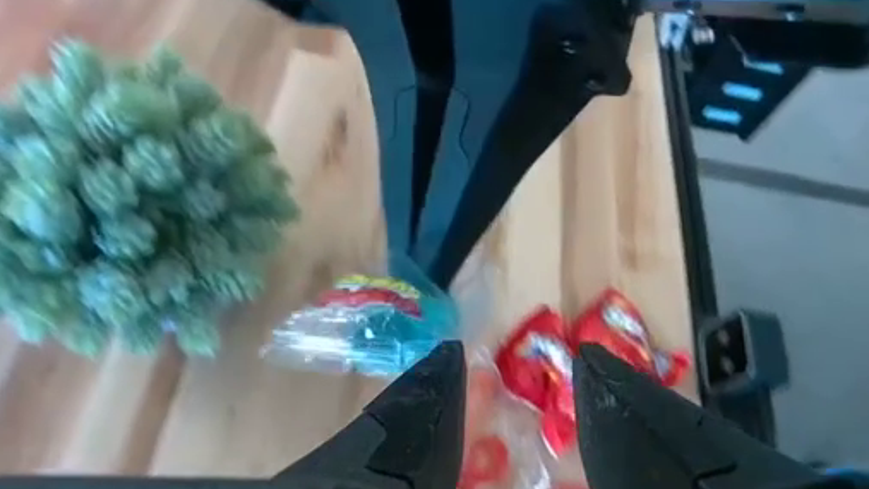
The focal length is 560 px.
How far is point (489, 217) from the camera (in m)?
0.148
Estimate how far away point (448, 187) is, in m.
0.136
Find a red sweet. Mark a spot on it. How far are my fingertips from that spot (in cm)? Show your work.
Where the fingertips would meet: pixel (524, 371), depth ≈ 11.0 cm
Red sweet: pixel (532, 356), depth ≈ 33.4 cm
Forward = object depth - fingertip depth = 33.4 - 11.0 = 22.4 cm
Right of the fingertips ≈ 2.5 cm
Down from the fingertips ≈ 3.0 cm
Distance = √(forward² + right² + down²) = √(22.4² + 2.5² + 3.0²) = 22.7 cm
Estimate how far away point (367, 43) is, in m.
0.136
